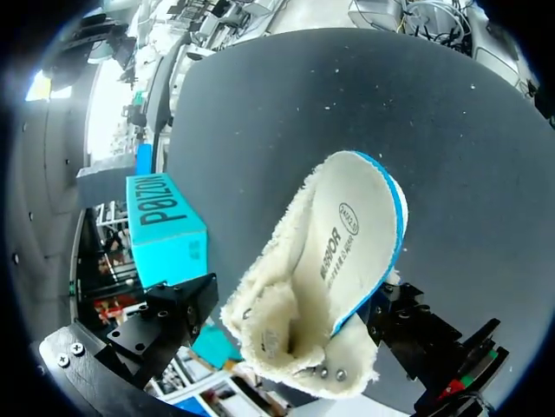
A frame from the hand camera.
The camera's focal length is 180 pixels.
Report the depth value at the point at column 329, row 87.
0.138 meters
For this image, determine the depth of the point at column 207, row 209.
0.326 meters
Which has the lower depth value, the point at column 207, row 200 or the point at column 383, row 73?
The point at column 383, row 73
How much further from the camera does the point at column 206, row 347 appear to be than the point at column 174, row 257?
0.927 meters
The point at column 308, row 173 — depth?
0.170 meters
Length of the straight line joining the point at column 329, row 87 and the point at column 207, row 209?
0.286 meters
